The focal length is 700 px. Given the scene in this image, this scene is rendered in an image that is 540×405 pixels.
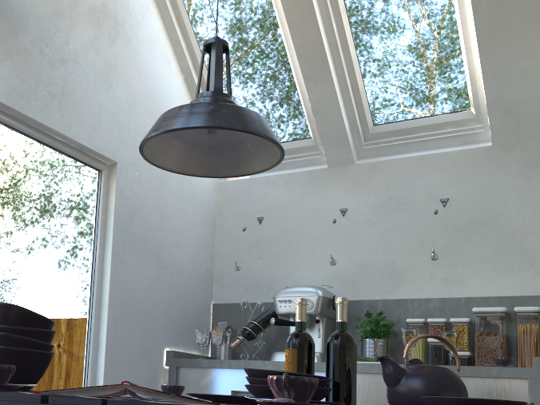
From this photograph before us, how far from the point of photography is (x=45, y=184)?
3.53 meters

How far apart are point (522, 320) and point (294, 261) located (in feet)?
4.64

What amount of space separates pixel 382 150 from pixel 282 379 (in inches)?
145

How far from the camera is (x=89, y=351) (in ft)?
12.1

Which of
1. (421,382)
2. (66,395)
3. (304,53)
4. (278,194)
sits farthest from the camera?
(278,194)

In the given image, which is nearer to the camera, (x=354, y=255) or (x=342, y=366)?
(x=342, y=366)

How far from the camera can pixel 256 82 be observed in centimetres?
479

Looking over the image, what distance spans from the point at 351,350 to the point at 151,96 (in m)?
2.73

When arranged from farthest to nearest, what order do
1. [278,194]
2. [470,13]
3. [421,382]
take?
[278,194], [470,13], [421,382]

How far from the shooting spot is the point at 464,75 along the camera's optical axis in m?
4.37

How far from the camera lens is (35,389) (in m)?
3.27

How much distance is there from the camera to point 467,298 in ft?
13.6

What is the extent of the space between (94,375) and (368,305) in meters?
1.73

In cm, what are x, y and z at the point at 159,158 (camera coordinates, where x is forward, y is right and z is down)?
(221, -34, -14)

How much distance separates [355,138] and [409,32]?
70cm

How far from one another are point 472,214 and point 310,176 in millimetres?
1049

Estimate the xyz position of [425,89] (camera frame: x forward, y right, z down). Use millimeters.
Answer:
(4475, 907, -656)

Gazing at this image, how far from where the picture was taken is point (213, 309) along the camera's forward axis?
4.81 m

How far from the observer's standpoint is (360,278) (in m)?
4.45

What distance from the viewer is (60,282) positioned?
3.54 m

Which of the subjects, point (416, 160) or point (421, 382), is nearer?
point (421, 382)

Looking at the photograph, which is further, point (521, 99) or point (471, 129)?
point (471, 129)

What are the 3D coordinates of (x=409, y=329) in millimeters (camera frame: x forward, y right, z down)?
(3707, 705, 657)
